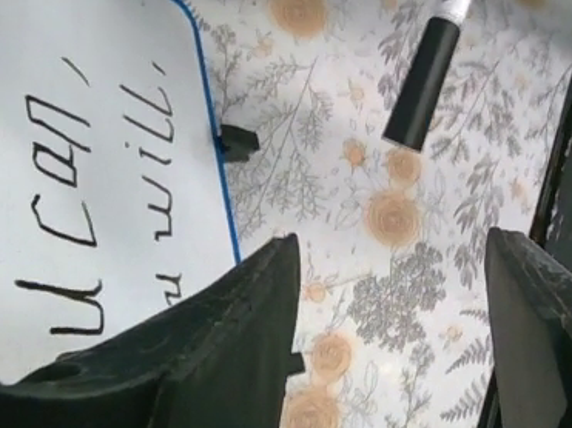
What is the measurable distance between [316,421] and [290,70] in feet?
0.80

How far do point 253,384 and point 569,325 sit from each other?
0.05m

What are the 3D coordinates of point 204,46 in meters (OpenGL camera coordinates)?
(-0.055, 0.118, -0.474)

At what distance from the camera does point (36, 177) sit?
0.29 m

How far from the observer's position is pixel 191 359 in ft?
0.26

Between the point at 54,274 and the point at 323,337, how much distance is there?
0.20 metres

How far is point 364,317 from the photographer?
1.488 ft

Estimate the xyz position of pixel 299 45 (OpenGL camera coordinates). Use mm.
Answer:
(11, 126, -491)

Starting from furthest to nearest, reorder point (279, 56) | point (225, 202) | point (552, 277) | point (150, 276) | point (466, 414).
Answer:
1. point (279, 56)
2. point (466, 414)
3. point (225, 202)
4. point (150, 276)
5. point (552, 277)

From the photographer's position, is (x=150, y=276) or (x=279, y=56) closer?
(x=150, y=276)

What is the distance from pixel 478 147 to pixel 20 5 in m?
0.34

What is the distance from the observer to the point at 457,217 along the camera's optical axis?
1.602 feet

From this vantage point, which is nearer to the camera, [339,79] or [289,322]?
[289,322]

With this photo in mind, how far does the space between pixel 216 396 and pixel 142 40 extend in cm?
33.6

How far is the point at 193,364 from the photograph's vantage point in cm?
7.8

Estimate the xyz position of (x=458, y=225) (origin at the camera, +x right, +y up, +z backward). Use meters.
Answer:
(0.130, -0.009, -0.486)

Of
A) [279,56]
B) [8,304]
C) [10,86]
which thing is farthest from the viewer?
[279,56]

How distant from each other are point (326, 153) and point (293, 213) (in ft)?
0.17

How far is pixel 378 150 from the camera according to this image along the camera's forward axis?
0.49 metres

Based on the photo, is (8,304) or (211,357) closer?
(211,357)

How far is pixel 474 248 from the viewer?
485 millimetres

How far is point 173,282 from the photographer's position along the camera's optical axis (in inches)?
14.00

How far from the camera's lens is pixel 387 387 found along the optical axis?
1.463 ft
